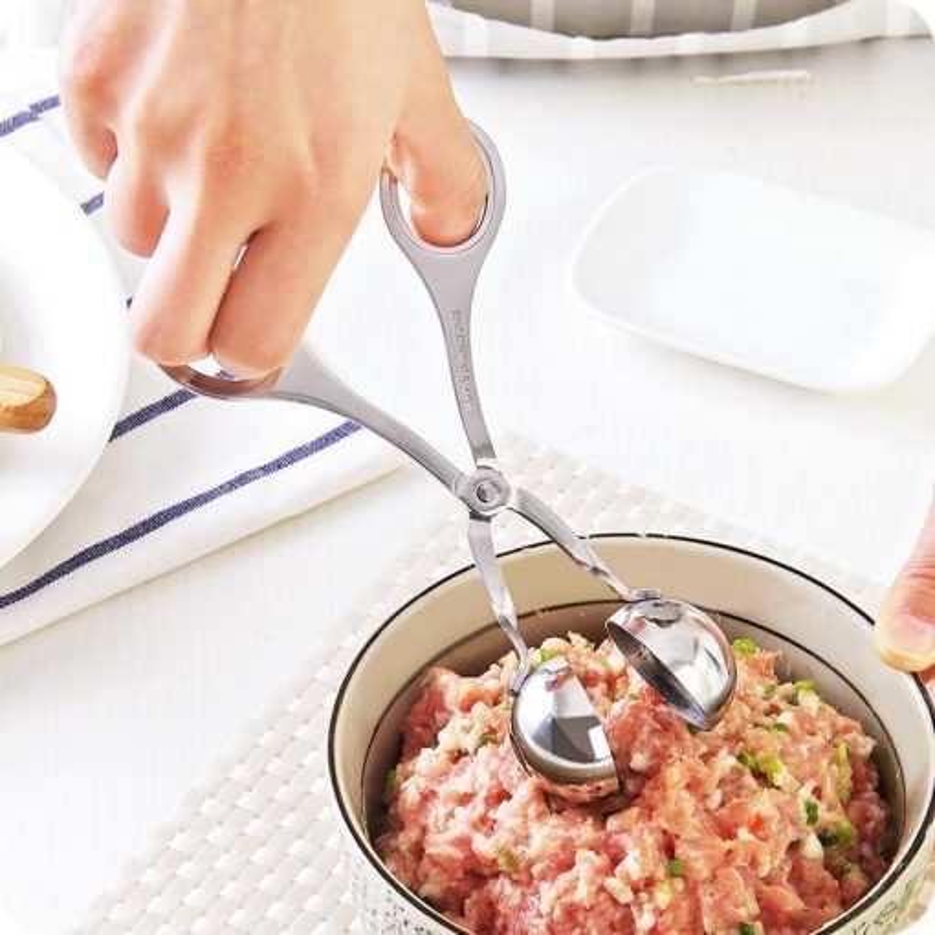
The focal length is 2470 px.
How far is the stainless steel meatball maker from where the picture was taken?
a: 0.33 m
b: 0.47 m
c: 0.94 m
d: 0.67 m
d

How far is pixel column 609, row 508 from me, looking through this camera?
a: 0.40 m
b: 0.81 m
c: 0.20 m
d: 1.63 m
b

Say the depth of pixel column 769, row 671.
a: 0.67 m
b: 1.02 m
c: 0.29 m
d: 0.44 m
a

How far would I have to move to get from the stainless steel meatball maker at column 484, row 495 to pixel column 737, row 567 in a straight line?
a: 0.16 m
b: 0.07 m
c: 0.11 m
b

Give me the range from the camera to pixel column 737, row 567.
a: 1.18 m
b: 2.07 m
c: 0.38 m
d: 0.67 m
d

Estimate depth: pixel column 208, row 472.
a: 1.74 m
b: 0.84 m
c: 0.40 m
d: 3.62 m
b

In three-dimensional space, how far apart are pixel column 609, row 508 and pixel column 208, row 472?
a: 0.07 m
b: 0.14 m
b

